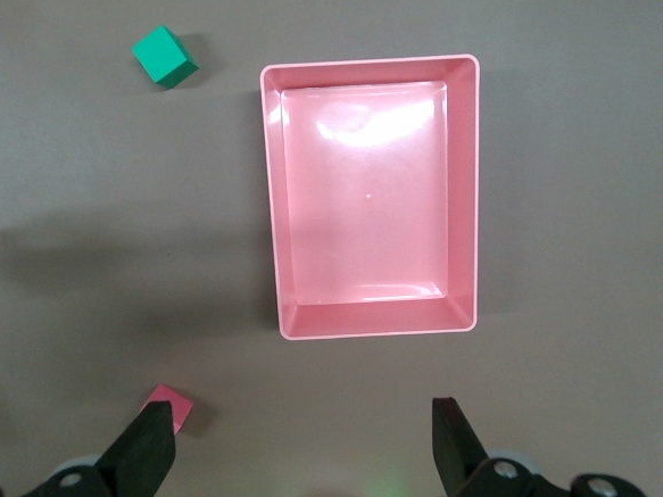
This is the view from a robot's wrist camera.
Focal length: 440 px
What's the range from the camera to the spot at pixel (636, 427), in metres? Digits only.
0.67
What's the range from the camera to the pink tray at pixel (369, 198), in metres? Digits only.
0.61
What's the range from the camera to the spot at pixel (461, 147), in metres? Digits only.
0.54
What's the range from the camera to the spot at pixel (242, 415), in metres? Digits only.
0.67
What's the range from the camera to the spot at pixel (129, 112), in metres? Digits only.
0.59
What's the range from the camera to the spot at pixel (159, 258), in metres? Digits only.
0.63
